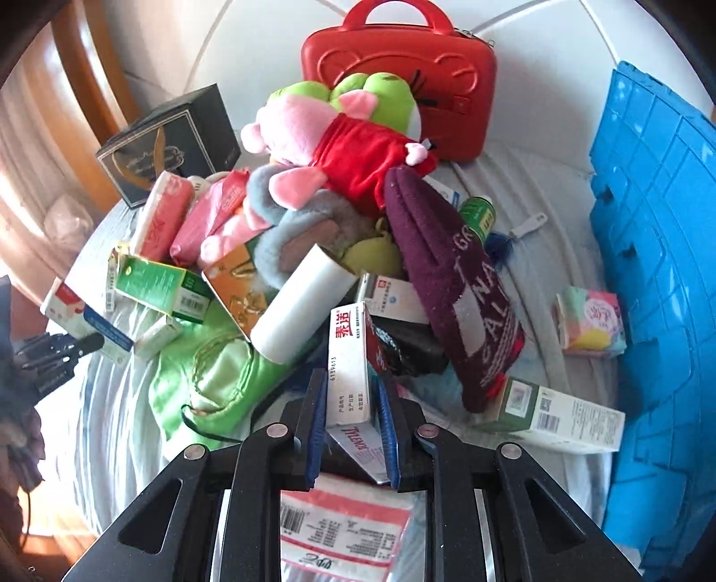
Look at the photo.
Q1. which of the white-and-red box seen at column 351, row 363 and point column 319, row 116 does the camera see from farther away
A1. point column 319, row 116

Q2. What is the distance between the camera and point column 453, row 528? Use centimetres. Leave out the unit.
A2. 4.0

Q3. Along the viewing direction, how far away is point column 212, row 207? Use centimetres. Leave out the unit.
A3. 28.8

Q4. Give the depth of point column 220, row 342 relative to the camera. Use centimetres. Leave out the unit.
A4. 27.1

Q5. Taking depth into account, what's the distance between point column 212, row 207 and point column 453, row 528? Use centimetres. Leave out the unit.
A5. 35.3

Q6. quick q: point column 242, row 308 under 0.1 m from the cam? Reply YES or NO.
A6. NO

